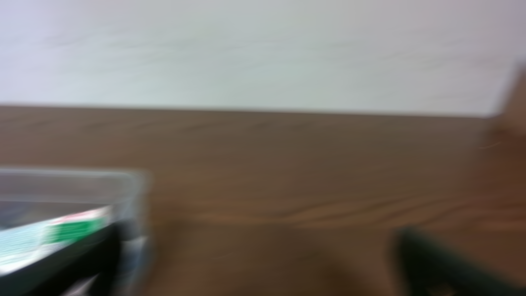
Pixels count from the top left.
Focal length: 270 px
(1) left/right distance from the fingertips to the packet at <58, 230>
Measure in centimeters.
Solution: Left: 17.4 centimetres
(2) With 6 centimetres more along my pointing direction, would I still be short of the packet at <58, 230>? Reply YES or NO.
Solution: YES
